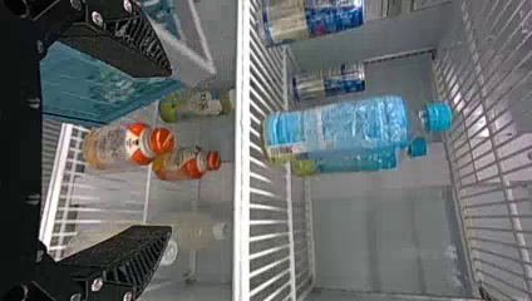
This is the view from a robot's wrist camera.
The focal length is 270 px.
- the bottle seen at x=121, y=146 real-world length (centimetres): 13.8
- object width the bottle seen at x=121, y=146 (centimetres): 5.6
